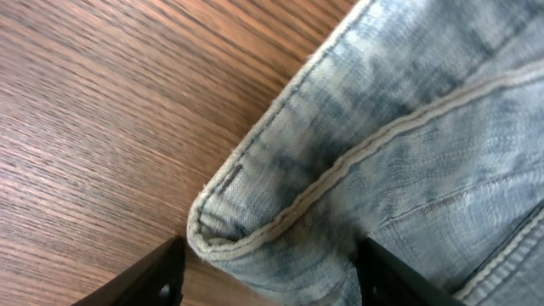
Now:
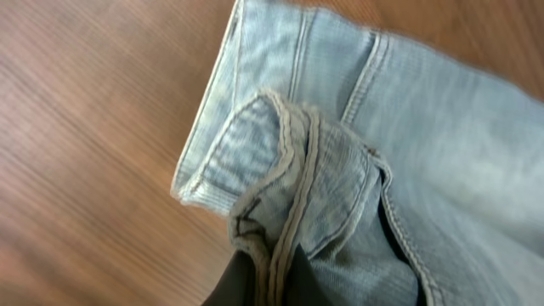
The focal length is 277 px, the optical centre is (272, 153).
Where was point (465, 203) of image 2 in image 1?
out of view
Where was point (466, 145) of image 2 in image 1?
out of view
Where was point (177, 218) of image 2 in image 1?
out of view
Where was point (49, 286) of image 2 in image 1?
out of view
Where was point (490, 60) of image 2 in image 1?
out of view
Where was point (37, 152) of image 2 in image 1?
out of view
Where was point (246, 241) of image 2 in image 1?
on the gripper
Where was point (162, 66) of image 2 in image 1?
out of view
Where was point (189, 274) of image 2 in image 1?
out of view
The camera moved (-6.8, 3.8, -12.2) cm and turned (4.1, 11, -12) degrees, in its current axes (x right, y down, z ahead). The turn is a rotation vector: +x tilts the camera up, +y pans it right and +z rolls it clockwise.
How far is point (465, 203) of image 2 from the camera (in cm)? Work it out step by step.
In image 1: out of view, so can't triangulate
Depth ≈ 25.5 cm
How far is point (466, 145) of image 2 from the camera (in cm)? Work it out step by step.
In image 1: out of view, so can't triangulate
Depth ≈ 23.8 cm
